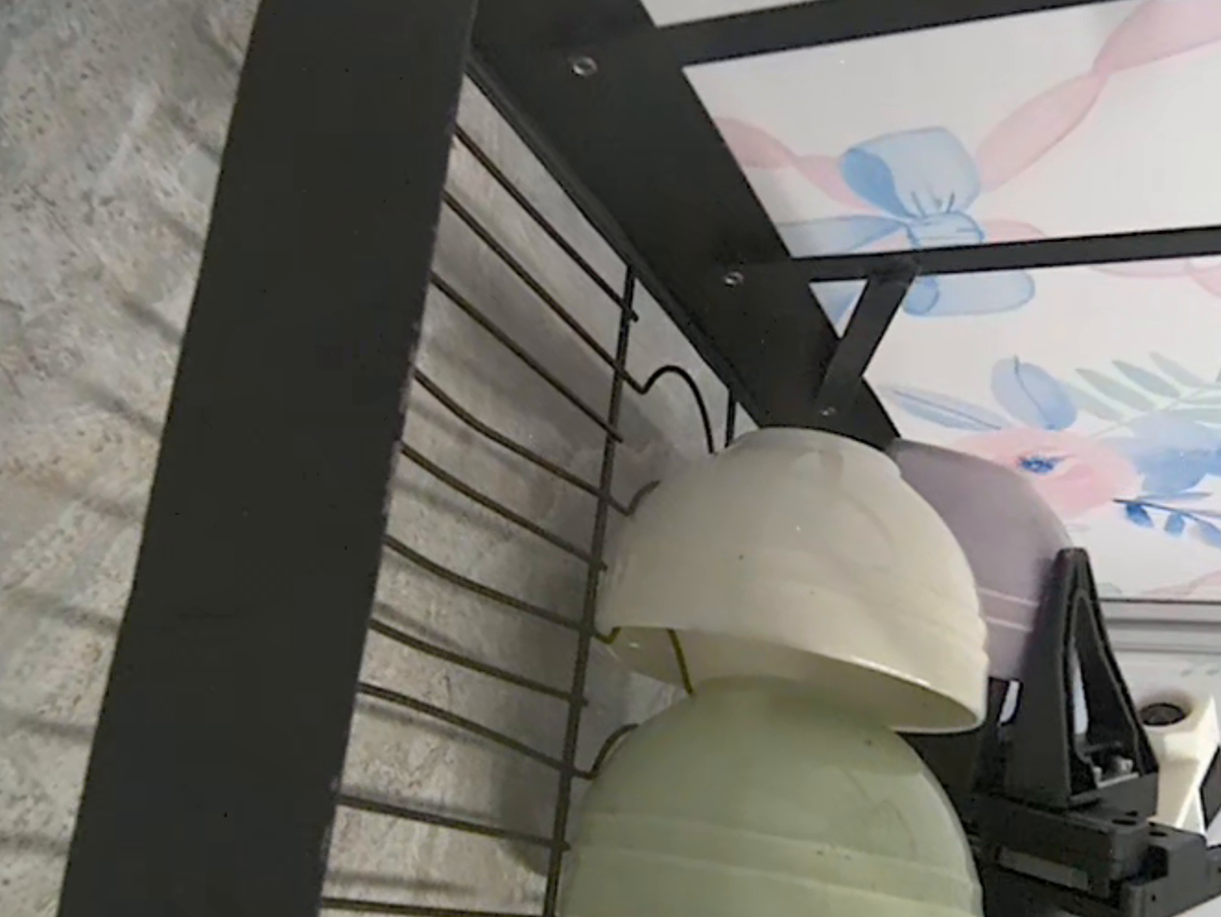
The real-world length of the cream bowl at pixel [792, 576] comes to approximately 0.097 meters.
The vector from the pale green bowl at pixel [766, 840] to the cream bowl at pixel [792, 576] has a length of 0.059 meters.
Along the camera's viewing axis, the cream bowl at pixel [792, 576] is 0.303 meters out.
